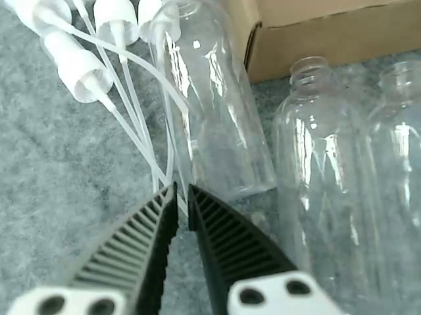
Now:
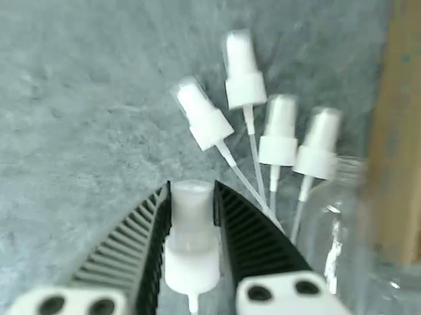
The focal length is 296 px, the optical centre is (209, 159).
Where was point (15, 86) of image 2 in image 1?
out of view
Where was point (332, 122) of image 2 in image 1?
out of view
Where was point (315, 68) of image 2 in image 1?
out of view
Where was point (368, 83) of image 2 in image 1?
out of view
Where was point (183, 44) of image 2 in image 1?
out of view
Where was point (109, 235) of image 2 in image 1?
on the gripper
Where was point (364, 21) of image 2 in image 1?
out of view
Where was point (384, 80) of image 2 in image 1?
out of view
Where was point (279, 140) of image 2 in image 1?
[116, 17]
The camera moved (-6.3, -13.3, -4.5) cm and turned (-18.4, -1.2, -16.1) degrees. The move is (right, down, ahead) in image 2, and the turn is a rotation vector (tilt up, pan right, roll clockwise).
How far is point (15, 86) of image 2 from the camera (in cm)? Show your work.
Same point in image 1: out of view, so can't triangulate
Depth ≈ 20.8 cm
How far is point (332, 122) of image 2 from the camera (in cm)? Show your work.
Same point in image 1: out of view, so can't triangulate
Depth ≈ 18.5 cm
